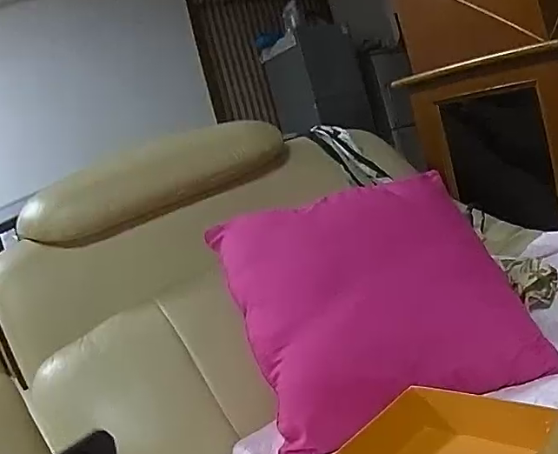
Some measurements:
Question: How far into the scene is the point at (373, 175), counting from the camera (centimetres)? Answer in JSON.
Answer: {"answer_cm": 109.9}

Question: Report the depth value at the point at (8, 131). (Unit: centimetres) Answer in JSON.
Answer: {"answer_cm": 370.2}

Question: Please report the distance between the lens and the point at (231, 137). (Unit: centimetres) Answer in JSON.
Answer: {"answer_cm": 98.8}

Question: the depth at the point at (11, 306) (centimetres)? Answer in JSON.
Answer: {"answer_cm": 79.2}

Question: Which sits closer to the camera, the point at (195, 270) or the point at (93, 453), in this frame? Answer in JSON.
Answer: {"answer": "point at (93, 453)"}

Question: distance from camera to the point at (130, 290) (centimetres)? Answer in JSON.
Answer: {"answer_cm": 81.9}

